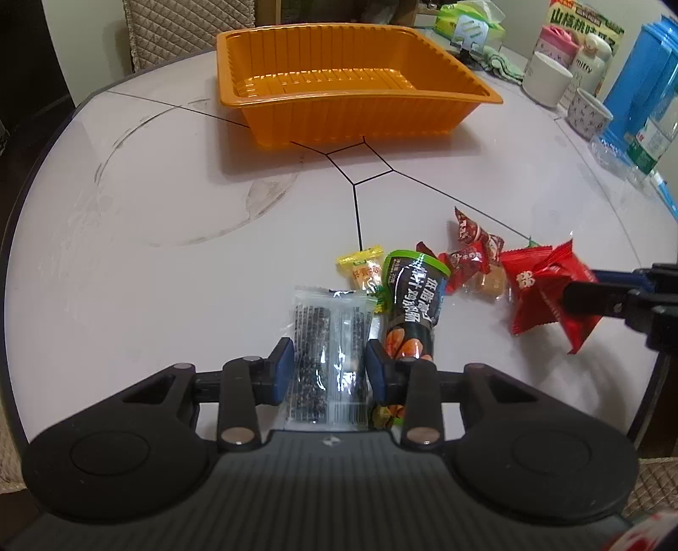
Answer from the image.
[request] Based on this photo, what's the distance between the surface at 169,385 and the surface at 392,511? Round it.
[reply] 3 inches
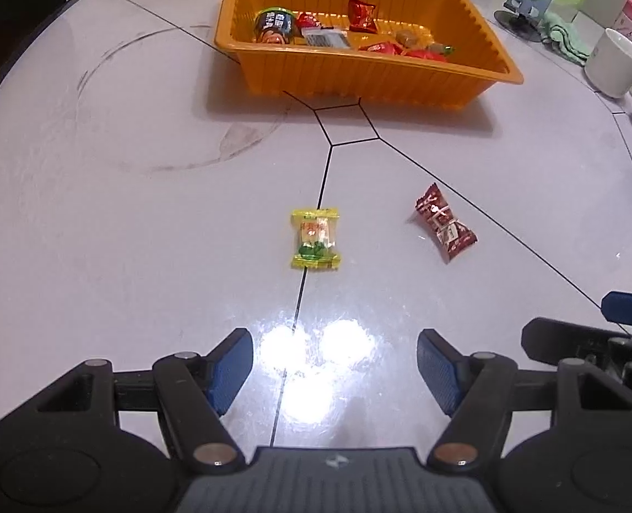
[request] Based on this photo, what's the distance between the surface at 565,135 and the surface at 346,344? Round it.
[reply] 14 inches
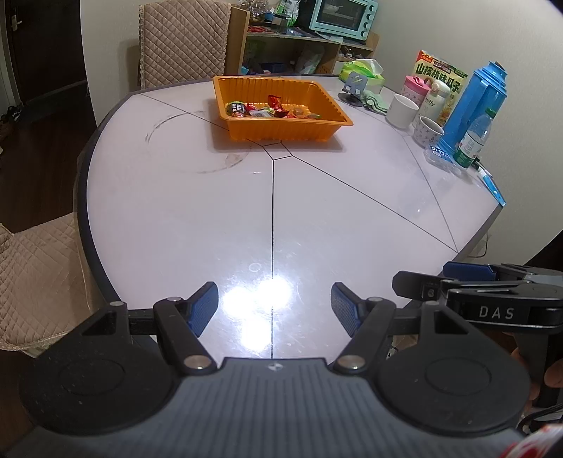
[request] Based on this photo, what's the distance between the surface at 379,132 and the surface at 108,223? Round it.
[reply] 26 inches
